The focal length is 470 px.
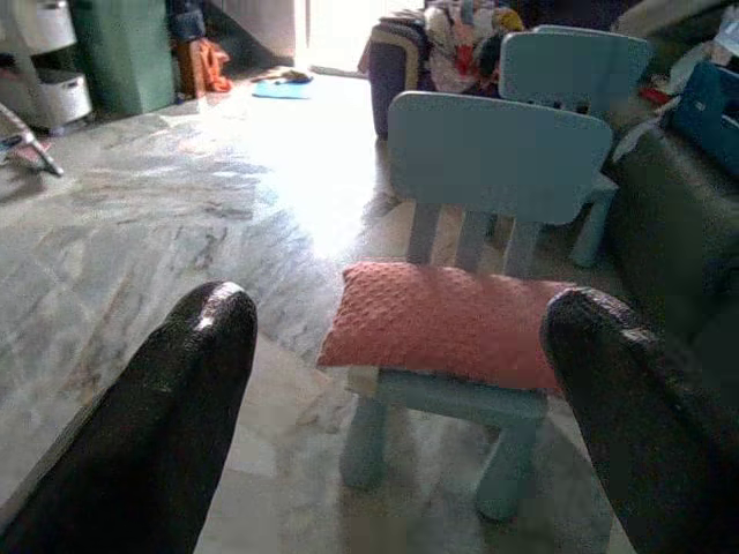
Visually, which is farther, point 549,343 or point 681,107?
point 681,107

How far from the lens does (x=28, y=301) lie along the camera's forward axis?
127.8 centimetres

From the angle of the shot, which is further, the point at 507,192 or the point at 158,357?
the point at 507,192

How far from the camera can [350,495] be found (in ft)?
2.991

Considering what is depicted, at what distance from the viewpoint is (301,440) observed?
0.997m

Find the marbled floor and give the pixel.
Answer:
[150, 219]

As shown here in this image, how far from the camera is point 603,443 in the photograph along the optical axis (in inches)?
3.30

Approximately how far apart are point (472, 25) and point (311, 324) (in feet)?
5.306

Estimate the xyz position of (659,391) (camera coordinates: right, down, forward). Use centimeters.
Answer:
(4.2, 1.7, 7.0)

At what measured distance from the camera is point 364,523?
0.873 metres

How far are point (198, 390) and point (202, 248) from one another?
5.079ft

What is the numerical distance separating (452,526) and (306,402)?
0.401 m

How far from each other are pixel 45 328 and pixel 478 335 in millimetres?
1102

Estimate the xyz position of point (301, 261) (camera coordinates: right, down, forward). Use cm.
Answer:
(-22.7, -4.9, 150.9)

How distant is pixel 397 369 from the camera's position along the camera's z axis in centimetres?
75.2

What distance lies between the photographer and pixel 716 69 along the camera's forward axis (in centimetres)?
123.0

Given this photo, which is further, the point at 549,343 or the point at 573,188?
the point at 573,188

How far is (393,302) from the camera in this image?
2.577 ft
